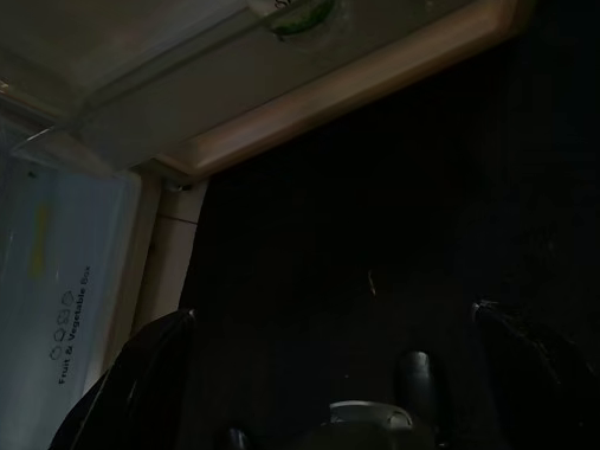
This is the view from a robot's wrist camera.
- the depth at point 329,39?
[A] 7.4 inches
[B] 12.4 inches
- B
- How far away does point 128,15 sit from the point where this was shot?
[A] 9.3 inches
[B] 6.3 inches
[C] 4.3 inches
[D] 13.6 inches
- D
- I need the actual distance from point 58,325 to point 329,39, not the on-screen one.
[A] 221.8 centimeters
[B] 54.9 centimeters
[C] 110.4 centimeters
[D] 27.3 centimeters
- B
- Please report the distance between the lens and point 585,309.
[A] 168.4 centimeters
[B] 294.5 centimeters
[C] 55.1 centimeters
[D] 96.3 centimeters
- C
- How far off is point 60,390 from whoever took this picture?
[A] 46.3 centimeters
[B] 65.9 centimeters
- B
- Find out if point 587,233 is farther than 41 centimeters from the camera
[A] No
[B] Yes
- B
